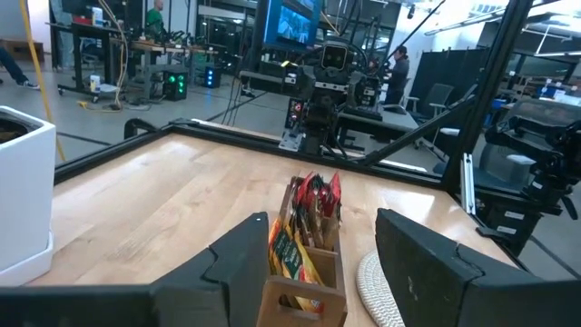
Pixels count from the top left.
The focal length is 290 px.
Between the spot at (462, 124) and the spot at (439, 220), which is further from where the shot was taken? the spot at (462, 124)
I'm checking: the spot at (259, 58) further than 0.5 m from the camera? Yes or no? yes
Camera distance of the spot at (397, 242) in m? 0.087 m
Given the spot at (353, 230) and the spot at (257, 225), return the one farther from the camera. the spot at (353, 230)
